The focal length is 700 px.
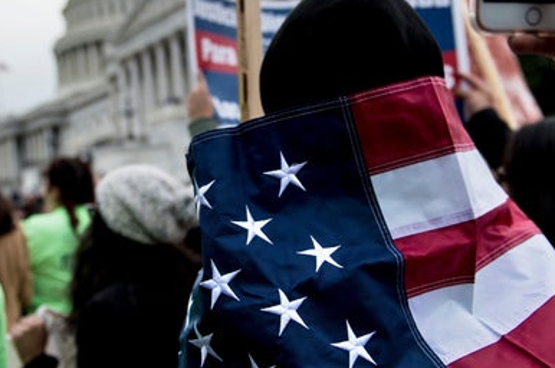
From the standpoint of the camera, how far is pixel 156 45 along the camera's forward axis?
5068 centimetres

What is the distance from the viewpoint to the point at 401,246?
109 centimetres

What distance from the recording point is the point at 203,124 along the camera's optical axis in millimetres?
3176

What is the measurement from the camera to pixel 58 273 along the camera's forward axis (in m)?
4.48

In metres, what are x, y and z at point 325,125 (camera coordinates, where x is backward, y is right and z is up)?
(-1.11, 0.08, 0.09)

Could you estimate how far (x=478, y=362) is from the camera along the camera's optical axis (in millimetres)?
1045

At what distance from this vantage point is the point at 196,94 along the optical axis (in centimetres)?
335

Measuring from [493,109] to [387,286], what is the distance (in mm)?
2789

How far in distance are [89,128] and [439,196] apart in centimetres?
7036

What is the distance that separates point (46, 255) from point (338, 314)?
12.4 feet

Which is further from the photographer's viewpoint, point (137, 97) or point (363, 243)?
point (137, 97)

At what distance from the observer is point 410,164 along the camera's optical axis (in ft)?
3.65

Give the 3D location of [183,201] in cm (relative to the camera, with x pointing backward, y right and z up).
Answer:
(-246, -33, -6)

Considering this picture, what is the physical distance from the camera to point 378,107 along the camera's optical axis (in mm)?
1105

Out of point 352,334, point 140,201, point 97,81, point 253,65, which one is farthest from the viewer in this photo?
point 97,81

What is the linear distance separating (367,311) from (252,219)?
227 millimetres

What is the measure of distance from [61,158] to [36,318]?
107 inches

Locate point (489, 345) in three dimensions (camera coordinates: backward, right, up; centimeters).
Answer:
(-107, 30, -23)

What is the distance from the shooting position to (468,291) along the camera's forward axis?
3.65 ft

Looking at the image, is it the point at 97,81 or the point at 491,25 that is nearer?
the point at 491,25

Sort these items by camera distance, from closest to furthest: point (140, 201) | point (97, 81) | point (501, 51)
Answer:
1. point (140, 201)
2. point (501, 51)
3. point (97, 81)

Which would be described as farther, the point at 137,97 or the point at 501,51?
the point at 137,97

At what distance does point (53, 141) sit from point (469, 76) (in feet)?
214
